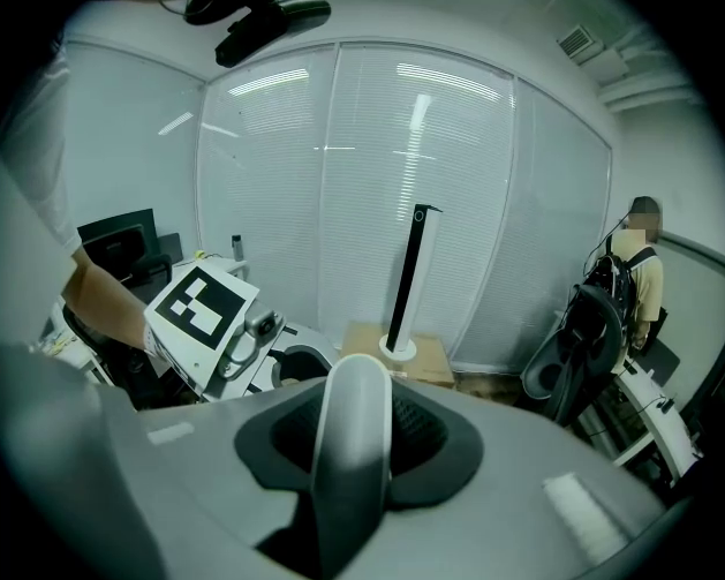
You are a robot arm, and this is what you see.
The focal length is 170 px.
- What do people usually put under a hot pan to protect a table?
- A trivet
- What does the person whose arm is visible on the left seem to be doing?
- Handling a device with a black-and-white marker
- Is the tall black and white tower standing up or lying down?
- It is standing upright.
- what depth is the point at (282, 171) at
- 37.3 in
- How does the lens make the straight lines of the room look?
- Curved, like a fisheye view
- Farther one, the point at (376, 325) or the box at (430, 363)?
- the point at (376, 325)
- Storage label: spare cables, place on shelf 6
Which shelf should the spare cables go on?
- Shelf 6
